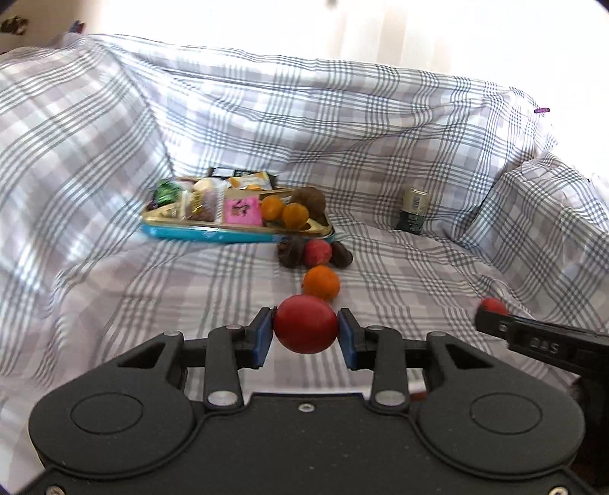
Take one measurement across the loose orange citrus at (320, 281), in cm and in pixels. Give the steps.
Real size ≈ 4.5 cm
Endpoints: (303, 276), (340, 288)
Apparent size = √((340 - 303)² + (288 - 276)²) = 39 px
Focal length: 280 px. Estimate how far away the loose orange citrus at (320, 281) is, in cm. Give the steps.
Depth = focal length × real size / apparent size = 280 × 4.5 / 39 = 32.3 cm
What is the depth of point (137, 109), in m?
0.43
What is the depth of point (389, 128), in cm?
51.3
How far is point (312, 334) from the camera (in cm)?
13.4
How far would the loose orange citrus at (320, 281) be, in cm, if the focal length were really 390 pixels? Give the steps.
Depth = focal length × real size / apparent size = 390 × 4.5 / 39 = 45.0 cm
